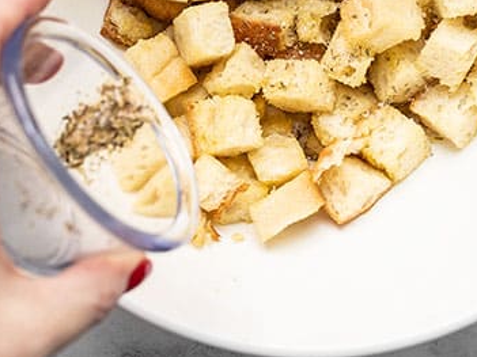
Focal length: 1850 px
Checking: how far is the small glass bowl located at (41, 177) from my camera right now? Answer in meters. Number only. 0.560
